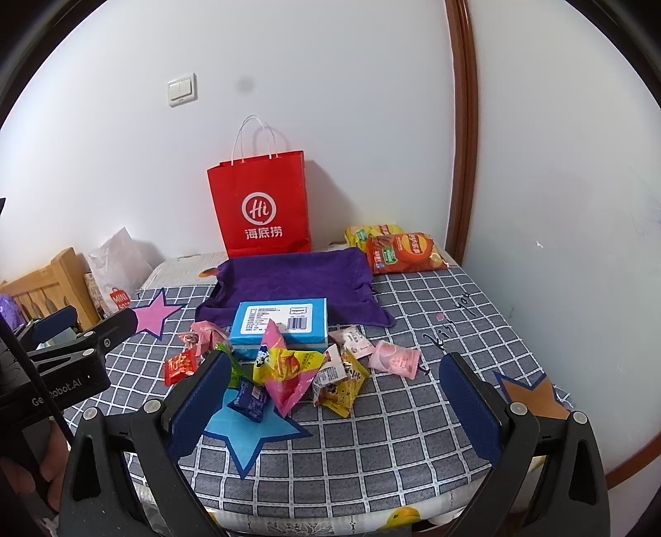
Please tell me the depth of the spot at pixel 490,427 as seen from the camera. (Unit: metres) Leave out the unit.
0.061
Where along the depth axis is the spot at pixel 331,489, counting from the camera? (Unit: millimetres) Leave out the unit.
223
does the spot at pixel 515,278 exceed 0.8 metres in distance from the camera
No.
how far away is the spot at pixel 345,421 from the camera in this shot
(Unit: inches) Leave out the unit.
11.9
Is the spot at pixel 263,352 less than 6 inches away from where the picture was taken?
No.
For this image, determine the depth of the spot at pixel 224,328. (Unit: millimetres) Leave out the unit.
458
